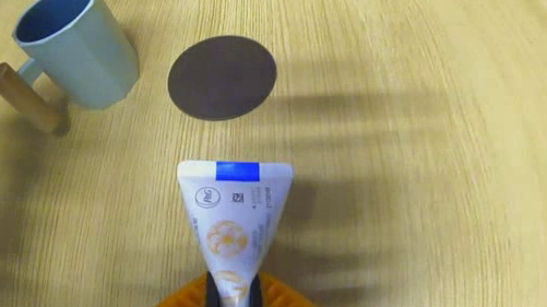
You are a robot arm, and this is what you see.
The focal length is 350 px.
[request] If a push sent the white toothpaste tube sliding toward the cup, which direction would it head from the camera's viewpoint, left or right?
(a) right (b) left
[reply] b
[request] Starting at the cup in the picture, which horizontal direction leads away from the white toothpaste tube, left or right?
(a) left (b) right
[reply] a
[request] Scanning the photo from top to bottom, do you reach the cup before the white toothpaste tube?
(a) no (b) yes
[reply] b
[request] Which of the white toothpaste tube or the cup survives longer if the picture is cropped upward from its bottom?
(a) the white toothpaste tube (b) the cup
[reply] b
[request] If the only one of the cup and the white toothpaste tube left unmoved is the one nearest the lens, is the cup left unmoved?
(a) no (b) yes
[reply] a
